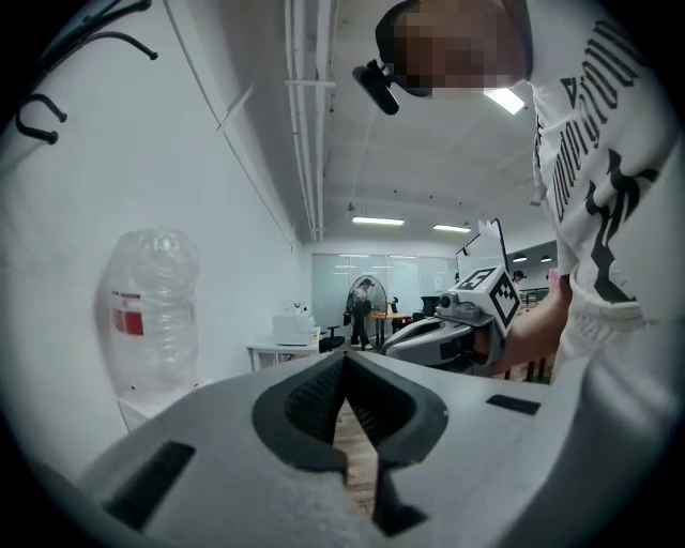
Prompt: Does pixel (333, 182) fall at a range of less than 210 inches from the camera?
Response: Yes

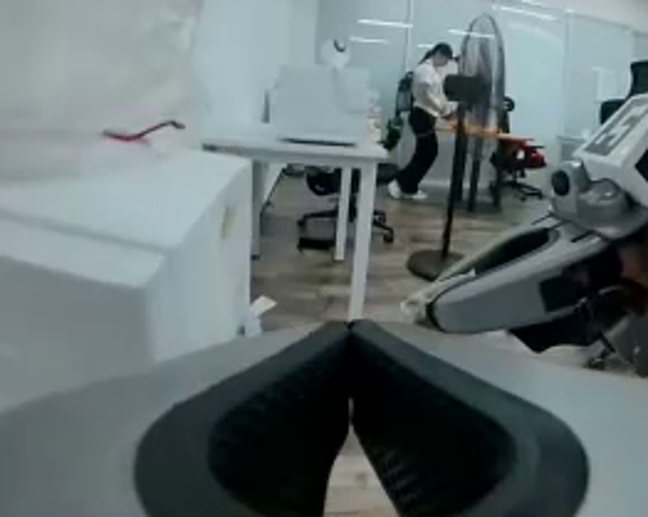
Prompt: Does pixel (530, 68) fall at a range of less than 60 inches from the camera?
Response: No

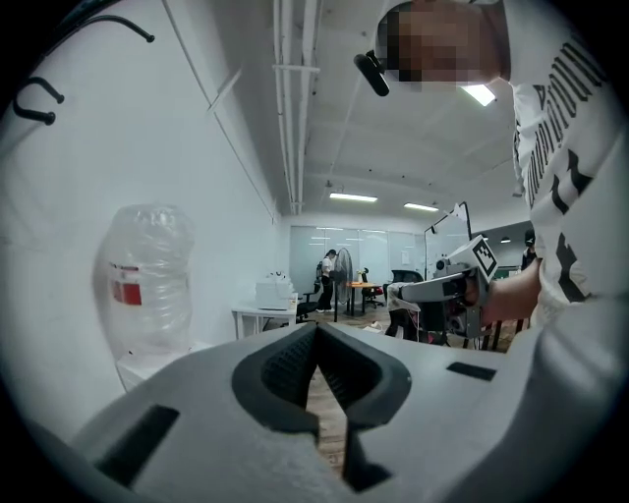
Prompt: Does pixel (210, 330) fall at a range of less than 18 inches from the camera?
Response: No

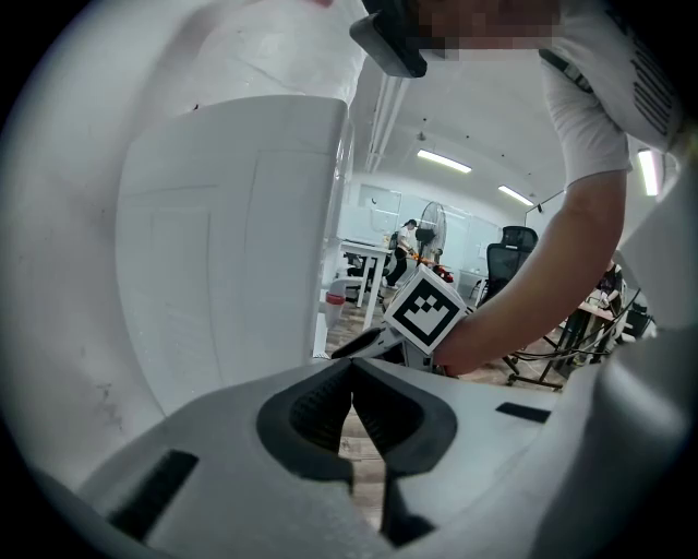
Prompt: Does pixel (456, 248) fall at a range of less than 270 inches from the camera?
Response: Yes

